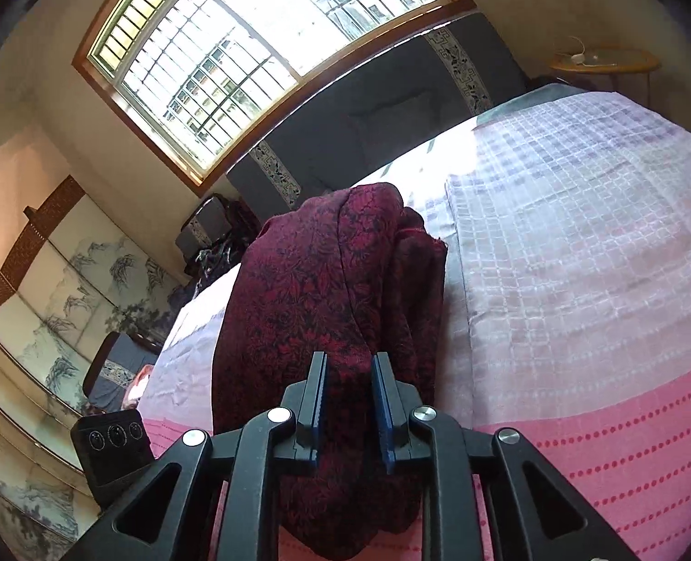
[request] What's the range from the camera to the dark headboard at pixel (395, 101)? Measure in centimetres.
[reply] 95.8 cm
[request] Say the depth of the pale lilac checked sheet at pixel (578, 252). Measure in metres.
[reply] 0.159 m
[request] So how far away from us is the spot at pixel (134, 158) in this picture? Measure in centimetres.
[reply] 138.2 cm
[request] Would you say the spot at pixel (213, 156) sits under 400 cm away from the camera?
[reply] Yes
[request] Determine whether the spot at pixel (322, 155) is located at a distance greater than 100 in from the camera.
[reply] No
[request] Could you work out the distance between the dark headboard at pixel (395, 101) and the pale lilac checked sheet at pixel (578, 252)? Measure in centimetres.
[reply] 106.1 cm
